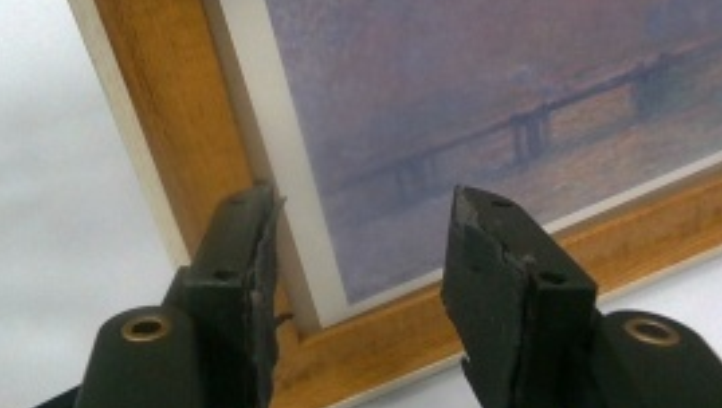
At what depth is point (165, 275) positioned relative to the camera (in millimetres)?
234

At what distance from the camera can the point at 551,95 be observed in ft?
0.55

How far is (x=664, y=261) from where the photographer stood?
0.22m

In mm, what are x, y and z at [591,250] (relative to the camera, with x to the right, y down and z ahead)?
(77, 16, 206)

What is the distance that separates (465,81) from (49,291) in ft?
0.61

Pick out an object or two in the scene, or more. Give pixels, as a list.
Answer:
- bridge [530,132]

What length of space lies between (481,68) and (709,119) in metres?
0.10

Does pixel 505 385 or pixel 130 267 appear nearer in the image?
pixel 505 385

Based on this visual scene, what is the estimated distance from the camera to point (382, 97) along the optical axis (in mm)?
134

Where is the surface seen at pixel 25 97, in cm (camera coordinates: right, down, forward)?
(-18.3, -5.8, 30.1)

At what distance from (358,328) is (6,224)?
0.17m

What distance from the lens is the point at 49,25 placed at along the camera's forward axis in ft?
1.12

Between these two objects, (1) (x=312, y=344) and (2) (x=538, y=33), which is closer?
(2) (x=538, y=33)

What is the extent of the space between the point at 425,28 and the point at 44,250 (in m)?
0.20

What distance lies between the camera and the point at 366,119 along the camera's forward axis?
0.14m

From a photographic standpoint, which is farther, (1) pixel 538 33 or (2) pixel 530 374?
(1) pixel 538 33

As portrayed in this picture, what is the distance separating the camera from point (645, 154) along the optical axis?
19.3 centimetres

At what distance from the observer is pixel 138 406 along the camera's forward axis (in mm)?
55
